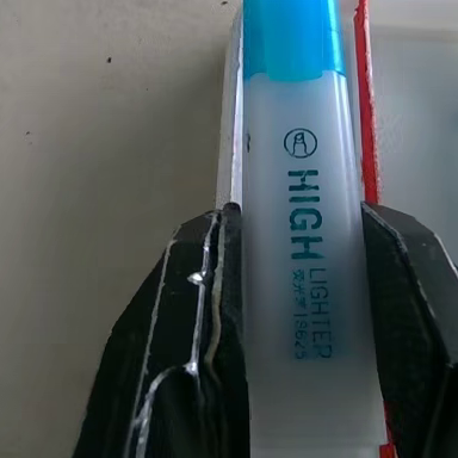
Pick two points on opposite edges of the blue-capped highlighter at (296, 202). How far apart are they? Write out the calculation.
True size ~ 2.3 cm
Opposite edges: (243, 205), (361, 200)
Apparent size = sqrt((361 - 243)**2 + (205 - 200)**2) = 118 px
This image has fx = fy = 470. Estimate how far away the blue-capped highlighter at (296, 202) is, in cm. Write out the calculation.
Depth = focal length * true size / apparent size = 470 * 2.3 / 118 = 9.2 cm
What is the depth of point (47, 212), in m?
0.124
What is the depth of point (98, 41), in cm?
14.3
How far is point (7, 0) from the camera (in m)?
0.148
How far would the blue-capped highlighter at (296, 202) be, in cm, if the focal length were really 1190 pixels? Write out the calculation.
Depth = focal length * true size / apparent size = 1190 * 2.3 / 118 = 23.2 cm
